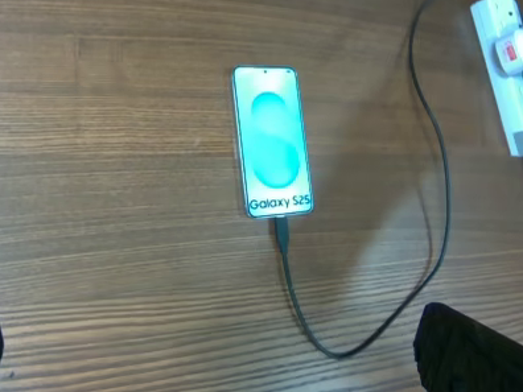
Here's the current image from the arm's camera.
Query: Tell me the sideways distance I'd have to cover to line up with the phone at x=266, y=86. Give it in cm.
Result: About 5.2 cm to the right.
Query: How far does the hand need to go straight ahead to be even with the phone? Give it in cm.
Result: Looks like 34.3 cm.
